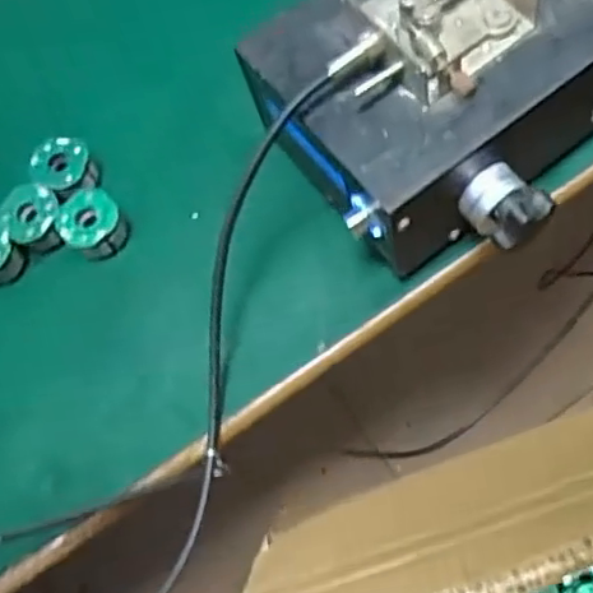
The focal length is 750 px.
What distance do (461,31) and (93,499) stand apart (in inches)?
10.74

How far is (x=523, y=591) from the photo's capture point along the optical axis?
282mm

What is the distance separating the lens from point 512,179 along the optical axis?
0.336 m

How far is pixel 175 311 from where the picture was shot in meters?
0.406

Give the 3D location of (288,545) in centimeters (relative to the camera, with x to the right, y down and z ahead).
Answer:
(-0.5, 16.4, 49.0)

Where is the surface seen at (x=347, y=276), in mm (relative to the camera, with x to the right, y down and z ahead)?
(26, -10, 387)

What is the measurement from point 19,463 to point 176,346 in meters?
0.095

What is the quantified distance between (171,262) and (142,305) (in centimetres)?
2.8

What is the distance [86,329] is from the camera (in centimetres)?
41.5

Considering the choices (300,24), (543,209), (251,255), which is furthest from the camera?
(251,255)

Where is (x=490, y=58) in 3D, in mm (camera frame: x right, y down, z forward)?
(86, -105, 334)

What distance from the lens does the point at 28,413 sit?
400mm

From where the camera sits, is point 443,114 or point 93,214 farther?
point 93,214

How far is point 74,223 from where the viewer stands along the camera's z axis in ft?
1.342

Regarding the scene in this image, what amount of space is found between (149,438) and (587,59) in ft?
0.884

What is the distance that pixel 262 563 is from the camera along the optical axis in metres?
0.478

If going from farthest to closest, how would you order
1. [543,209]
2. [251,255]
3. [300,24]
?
[251,255], [300,24], [543,209]

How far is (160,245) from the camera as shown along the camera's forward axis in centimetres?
42.0

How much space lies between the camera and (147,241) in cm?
42.3

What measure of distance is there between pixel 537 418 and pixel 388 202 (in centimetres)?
87.0

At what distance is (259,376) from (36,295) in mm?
136

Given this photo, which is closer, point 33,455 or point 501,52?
point 501,52

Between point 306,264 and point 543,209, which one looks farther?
point 306,264
